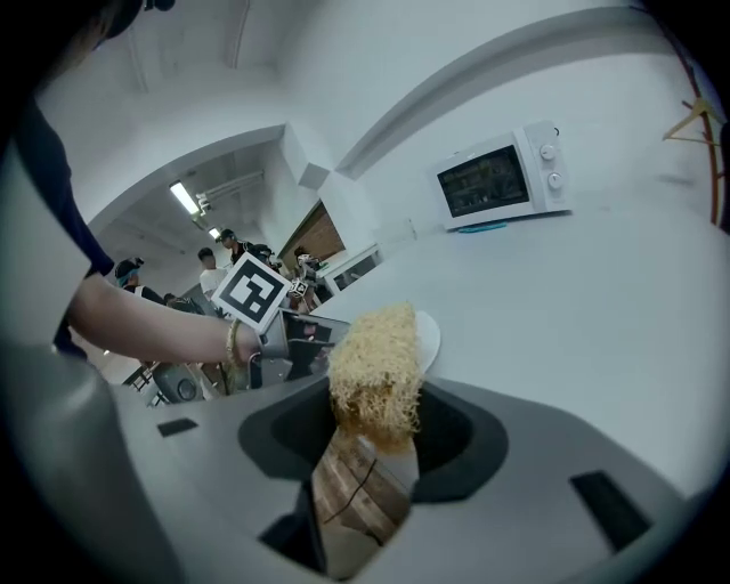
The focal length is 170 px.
viewer distance to the spot at pixel (395, 227) = 104 cm.
depth of the plate = 20 cm.
deeper object, the spot at pixel (347, 265) vs the spot at pixel (272, 149) = The spot at pixel (272, 149).
